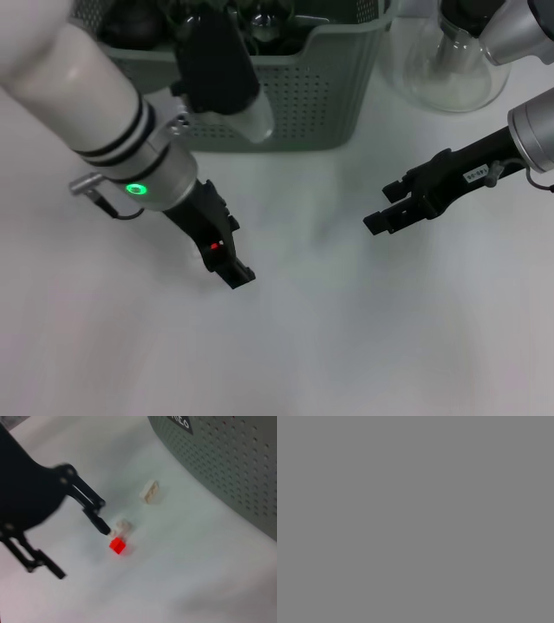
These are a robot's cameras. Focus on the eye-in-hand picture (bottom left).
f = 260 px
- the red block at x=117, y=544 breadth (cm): 1.8
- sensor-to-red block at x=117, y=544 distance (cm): 32.3
